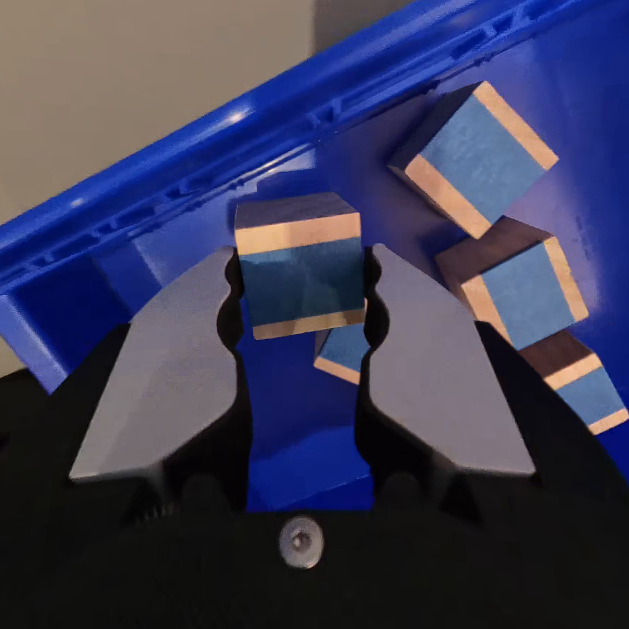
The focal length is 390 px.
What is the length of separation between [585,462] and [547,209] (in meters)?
0.14

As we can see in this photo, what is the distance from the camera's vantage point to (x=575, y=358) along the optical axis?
0.548ft

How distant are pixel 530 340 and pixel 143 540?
15.5 cm

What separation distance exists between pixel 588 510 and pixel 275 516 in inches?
1.82

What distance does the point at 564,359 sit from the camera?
0.17 m

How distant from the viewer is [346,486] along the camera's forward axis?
24.8 cm

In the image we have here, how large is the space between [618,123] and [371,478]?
21.9cm

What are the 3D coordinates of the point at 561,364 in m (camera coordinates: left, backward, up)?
(-0.104, -0.169, -0.019)

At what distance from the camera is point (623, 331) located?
0.662 feet

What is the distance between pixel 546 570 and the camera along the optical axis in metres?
0.06

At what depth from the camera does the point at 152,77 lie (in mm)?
156

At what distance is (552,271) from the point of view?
149 millimetres

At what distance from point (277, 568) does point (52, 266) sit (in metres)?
0.13

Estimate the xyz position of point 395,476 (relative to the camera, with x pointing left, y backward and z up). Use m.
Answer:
(-0.013, -0.064, -0.025)

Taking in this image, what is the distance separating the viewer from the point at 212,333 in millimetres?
91

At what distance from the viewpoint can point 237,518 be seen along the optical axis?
0.06 metres

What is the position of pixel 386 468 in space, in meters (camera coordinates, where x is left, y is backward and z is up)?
(-0.014, -0.078, -0.028)
